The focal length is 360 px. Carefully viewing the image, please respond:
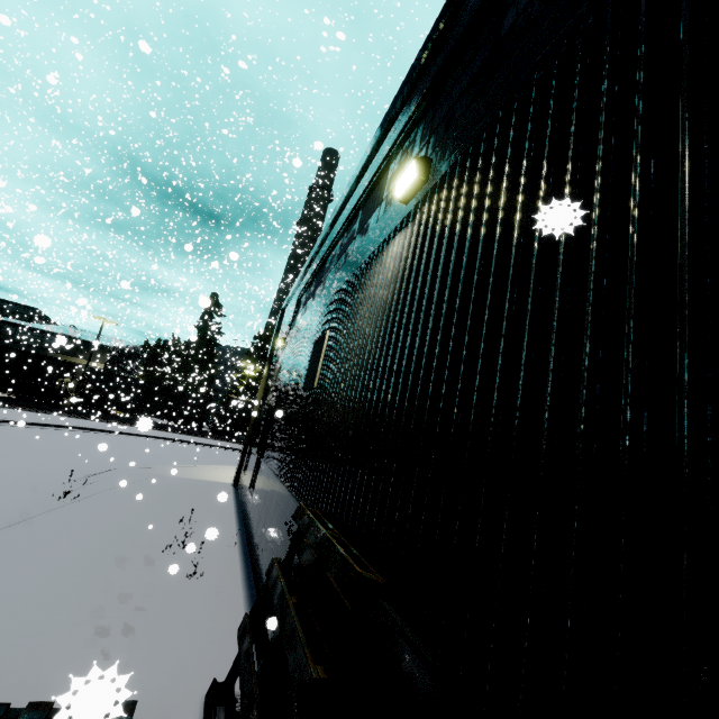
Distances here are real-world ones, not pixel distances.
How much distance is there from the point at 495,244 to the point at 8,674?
552 centimetres

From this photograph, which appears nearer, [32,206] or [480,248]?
[480,248]

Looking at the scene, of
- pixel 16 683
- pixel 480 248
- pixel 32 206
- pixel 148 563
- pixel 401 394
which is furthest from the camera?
pixel 32 206

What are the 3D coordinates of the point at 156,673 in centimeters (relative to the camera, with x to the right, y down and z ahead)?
(-208, 321, 368)

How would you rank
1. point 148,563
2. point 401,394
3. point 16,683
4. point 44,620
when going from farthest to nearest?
point 148,563 > point 44,620 > point 16,683 > point 401,394

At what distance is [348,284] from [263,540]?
479 centimetres

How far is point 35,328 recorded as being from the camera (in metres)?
40.7

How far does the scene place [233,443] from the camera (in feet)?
126

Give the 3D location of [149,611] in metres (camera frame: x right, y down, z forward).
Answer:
(-2.75, 3.32, 4.73)

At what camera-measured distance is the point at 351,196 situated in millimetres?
7777

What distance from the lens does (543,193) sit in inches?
76.8

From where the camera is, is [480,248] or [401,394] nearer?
[480,248]

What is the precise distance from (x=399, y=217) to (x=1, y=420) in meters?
24.7

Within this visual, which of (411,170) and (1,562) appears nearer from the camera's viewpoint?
(411,170)

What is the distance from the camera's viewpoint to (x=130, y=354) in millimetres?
51781

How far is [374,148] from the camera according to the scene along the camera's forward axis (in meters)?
6.44

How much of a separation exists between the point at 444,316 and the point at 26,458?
53.7 ft

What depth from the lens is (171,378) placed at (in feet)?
176

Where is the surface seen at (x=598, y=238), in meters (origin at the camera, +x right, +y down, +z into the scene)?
(1.02, -0.52, 1.54)

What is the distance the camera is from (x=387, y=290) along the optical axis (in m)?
3.92

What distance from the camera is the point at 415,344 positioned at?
2.91 meters

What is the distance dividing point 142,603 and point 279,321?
39.6 feet

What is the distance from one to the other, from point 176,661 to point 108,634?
36.4 inches
